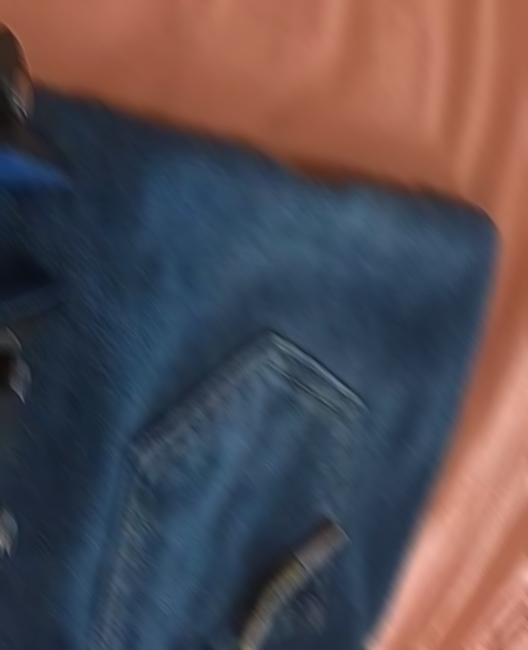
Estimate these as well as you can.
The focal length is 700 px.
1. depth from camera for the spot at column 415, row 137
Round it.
28 centimeters
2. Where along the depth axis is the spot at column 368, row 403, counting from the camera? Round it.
28 centimeters
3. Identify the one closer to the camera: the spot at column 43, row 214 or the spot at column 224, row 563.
the spot at column 43, row 214
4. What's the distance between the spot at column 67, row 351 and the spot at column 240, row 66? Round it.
11 centimeters
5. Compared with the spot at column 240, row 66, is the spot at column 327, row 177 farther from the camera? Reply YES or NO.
YES
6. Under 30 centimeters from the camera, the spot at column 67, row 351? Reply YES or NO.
YES
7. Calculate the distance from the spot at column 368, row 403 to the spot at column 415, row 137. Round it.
11 centimeters
